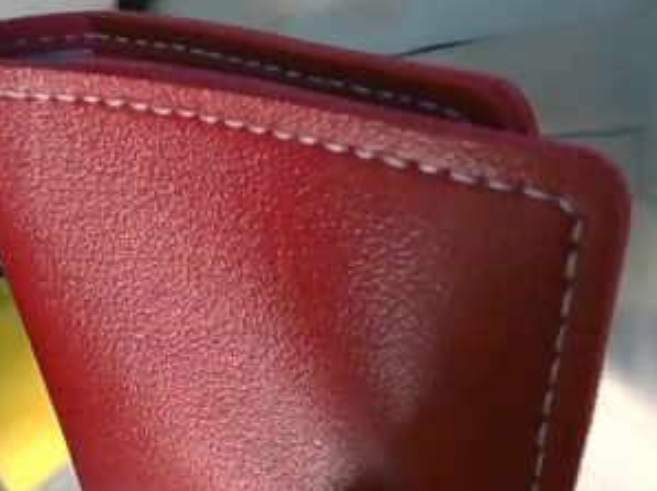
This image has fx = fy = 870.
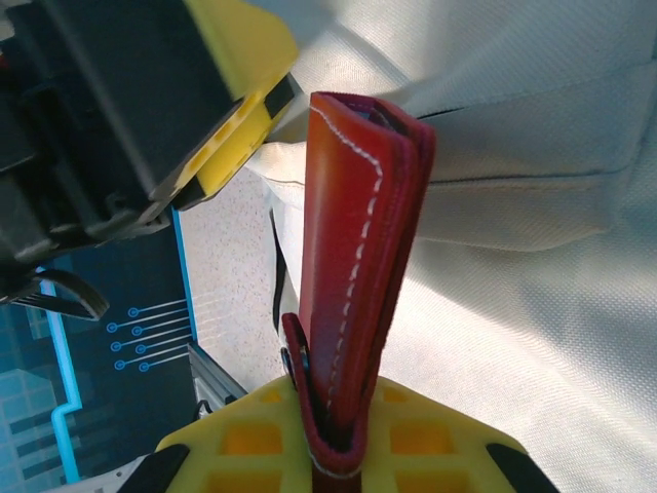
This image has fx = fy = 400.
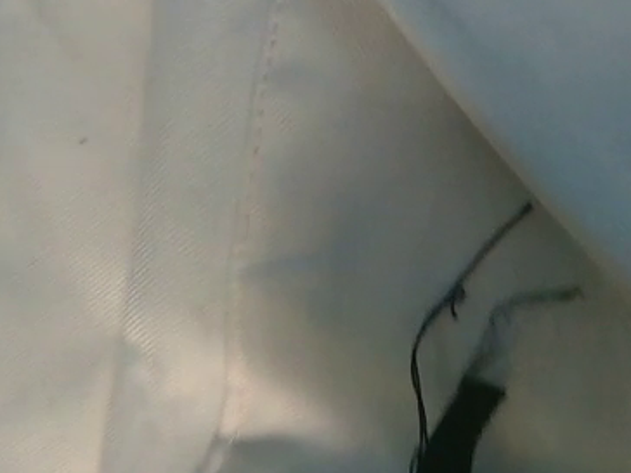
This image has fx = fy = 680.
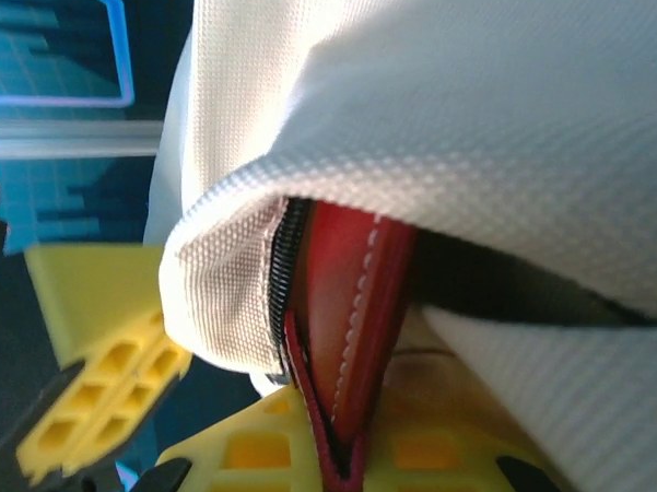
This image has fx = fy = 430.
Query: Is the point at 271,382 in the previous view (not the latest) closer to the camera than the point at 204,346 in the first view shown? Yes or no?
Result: No.
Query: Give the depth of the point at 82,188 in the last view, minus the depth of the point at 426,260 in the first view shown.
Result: 64.5 cm.
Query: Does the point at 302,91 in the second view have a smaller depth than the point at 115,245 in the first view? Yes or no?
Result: No.
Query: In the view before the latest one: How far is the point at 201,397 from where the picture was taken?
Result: Approximately 15.4 cm.
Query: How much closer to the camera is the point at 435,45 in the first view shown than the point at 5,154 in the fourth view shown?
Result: 50.0 cm.
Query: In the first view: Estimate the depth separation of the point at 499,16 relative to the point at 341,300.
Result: Approximately 9.3 cm.
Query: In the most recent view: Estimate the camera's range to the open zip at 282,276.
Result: Approximately 9.0 cm.
